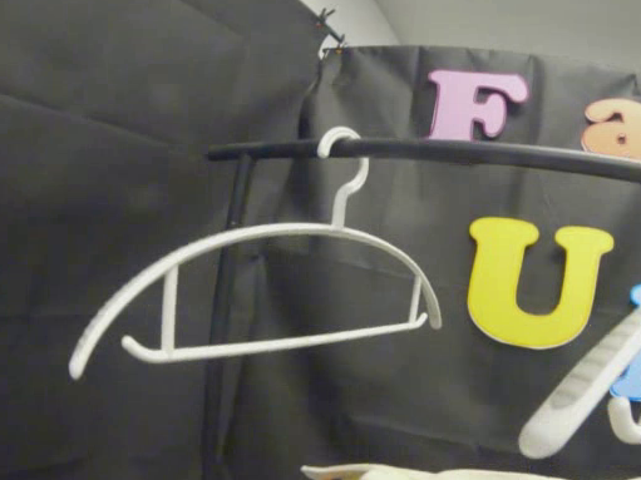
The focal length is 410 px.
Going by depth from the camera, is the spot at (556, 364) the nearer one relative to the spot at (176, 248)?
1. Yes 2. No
1
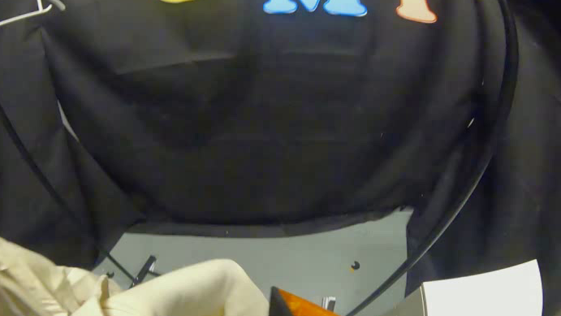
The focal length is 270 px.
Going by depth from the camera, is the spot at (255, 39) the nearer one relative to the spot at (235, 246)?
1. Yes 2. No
1
